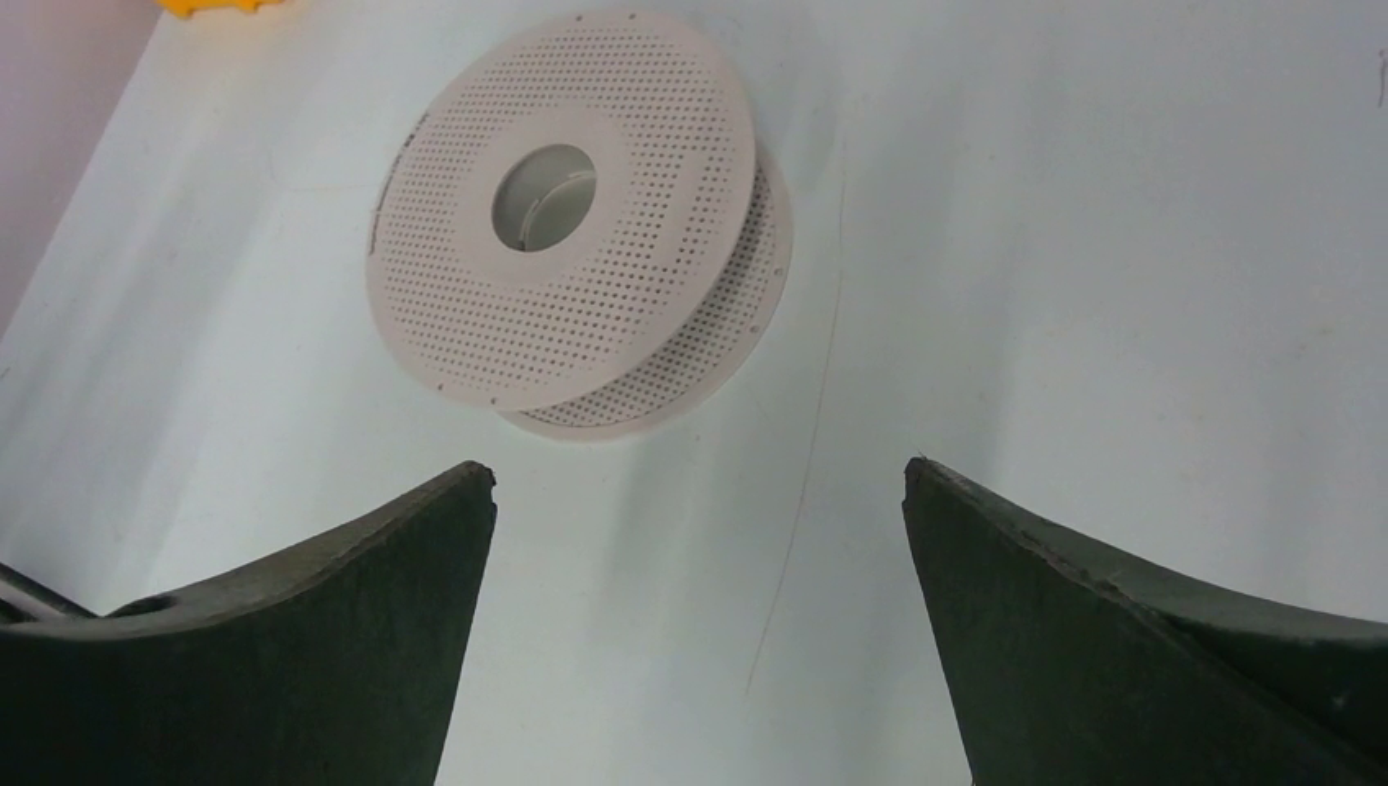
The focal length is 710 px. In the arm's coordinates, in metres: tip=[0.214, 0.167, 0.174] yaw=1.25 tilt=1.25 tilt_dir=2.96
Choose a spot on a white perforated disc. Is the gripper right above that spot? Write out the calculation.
White perforated disc: pixel (518, 328)
Going straight down, the gripper lands at: (848, 558)
Offset right in the image ≈ -0.117 m
Offset up in the image ≈ 0.092 m
Image right, in the arm's axes = (cos(yaw), sin(yaw)) = (cos(1.25), sin(1.25)) = (0.315, 0.949)
Image up, in the arm's axes = (-sin(yaw), cos(yaw)) = (-0.949, 0.315)
Move = offset right * image right + offset up * image up = -0.117 * (0.315, 0.949) + 0.092 * (-0.949, 0.315) = (-0.124, -0.082) m
Target = tip + move = (0.214, 0.167) + (-0.124, -0.082) = (0.090, 0.085) m
Distance to move = sqrt((-0.124)^2 + (-0.082)^2) = 0.149 m
Lined up (within 0.02 m)? 0.149 >= 0.02, so no
